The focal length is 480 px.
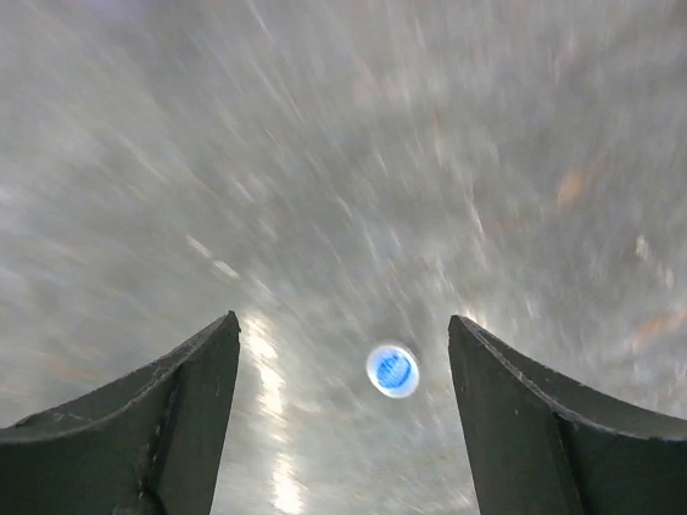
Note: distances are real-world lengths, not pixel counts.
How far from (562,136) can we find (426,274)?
12.2 centimetres

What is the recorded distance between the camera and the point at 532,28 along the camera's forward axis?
0.992ft

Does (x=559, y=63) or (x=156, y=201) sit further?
(x=156, y=201)

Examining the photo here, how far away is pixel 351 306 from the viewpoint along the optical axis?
31.3cm

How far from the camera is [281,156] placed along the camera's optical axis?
32.2 cm

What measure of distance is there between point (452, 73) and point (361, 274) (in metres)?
0.144

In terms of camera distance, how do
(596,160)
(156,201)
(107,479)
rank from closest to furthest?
(107,479)
(596,160)
(156,201)

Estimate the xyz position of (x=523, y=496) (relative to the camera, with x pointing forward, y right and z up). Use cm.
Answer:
(8.7, 3.3, -4.4)

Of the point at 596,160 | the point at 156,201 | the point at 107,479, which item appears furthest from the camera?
the point at 156,201

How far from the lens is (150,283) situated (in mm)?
332

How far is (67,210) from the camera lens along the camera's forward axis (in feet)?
1.122

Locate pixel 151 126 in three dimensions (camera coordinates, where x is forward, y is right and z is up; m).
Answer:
(0.335, -0.135, 0.092)

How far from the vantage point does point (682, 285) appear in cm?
28.6

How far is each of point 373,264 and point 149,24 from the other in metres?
0.233

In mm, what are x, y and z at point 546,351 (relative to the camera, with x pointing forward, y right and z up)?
(296, 127, -59)

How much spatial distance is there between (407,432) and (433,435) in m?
0.016

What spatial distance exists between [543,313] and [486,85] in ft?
0.492

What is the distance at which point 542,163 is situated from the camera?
299 mm

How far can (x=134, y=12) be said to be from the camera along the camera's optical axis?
33.9cm

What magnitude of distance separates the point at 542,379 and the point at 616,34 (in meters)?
0.292

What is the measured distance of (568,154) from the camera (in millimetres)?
297

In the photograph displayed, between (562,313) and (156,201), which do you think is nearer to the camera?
(562,313)

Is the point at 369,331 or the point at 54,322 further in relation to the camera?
the point at 54,322
